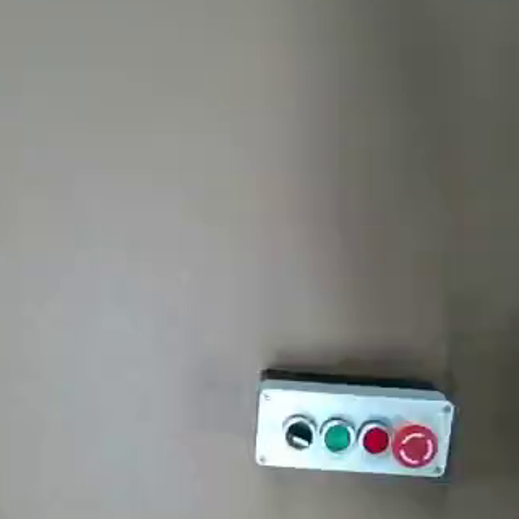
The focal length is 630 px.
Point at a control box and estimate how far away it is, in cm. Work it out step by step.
Position in the image: (356, 428)
Opposite edges: (257, 415), (451, 429)
Size in the image = sqrt((451 - 257)**2 + (429 - 415)**2) = 195 px
Actual size ~ 17.1 cm
Depth = focal length * actual size / size in the image = 630 * 17.1 / 195 = 55.2 cm
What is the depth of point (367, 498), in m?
0.639
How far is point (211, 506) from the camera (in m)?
0.638
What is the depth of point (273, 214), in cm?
58.2
